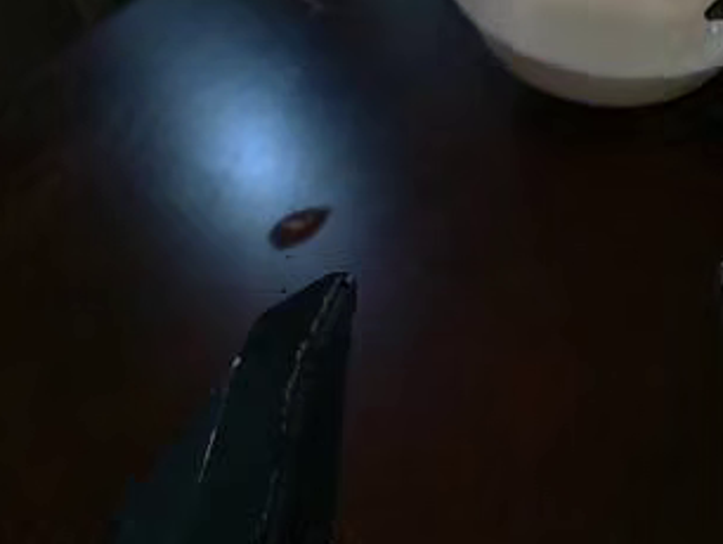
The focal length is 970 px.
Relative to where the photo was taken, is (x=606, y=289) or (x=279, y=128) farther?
(x=279, y=128)

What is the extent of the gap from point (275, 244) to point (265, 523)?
35.6 cm

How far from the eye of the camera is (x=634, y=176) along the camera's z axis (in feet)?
1.298

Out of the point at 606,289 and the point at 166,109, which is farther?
the point at 166,109

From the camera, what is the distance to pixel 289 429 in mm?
84

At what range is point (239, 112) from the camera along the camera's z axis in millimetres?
495

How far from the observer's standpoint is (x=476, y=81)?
18.42 inches

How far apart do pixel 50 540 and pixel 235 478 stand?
312mm

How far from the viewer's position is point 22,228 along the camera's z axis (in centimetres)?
47.8

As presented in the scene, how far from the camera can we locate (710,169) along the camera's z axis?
0.387 m

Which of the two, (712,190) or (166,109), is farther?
(166,109)

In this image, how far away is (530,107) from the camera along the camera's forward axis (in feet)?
1.456

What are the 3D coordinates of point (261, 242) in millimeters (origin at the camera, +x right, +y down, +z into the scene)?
(-44, -14, 431)

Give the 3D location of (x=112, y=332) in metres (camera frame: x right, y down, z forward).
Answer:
(-0.104, 0.025, 0.421)

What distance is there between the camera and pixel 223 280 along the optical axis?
424 mm

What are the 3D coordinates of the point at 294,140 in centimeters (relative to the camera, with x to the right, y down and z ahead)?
(-3.2, -6.4, 47.0)

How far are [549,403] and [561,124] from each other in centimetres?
14.7

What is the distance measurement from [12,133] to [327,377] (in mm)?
473

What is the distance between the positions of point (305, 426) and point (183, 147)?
415 mm

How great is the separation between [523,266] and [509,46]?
0.094 m

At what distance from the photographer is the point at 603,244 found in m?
0.376
